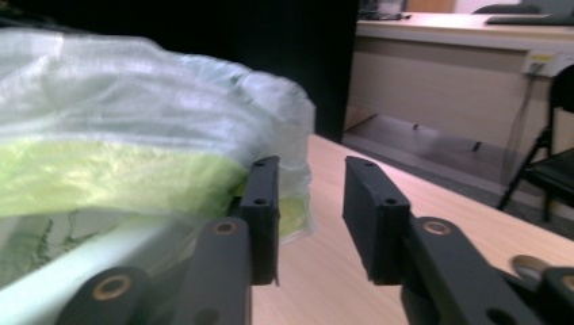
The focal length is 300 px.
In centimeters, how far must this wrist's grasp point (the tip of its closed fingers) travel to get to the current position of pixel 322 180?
40.6

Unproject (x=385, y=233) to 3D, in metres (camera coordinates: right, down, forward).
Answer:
(0.024, 0.018, 0.072)

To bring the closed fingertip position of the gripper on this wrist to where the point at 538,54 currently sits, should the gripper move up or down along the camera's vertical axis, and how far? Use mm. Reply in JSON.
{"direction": "up", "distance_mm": 411}

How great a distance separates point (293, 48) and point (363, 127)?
0.863 meters

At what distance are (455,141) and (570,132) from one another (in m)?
0.748

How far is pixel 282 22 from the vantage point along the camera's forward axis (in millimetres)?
1497

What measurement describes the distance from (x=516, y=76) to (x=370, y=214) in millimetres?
1484

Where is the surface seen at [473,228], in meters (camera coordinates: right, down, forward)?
(0.257, 0.091, 0.402)

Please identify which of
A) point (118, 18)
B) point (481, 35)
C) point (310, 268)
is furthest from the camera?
point (481, 35)

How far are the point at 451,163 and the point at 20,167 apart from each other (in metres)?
1.887

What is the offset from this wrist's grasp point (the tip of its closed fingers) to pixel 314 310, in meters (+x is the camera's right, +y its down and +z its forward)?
(0.021, 0.153, 0.201)

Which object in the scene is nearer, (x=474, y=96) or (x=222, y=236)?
(x=222, y=236)

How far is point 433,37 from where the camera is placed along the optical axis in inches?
53.23

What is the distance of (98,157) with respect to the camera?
9.5 cm

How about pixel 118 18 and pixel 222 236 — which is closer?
pixel 222 236

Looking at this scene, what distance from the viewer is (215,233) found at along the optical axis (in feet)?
0.220

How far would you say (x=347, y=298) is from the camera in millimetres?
323

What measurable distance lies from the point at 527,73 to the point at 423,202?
3.599 feet

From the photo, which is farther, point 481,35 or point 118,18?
point 481,35

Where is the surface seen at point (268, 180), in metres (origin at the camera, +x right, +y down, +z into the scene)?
(-0.005, 0.006, 0.090)

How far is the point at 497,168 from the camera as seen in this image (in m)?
1.600

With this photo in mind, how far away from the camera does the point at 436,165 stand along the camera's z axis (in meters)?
1.658

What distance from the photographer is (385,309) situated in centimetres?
31.0

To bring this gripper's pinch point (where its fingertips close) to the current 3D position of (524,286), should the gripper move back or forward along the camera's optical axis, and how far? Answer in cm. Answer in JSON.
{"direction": "back", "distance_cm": 5.5}

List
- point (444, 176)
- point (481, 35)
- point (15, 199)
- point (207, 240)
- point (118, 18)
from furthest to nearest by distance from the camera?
point (444, 176) → point (481, 35) → point (118, 18) → point (15, 199) → point (207, 240)

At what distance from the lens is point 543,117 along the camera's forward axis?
1167 mm

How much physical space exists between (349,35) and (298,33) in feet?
0.920
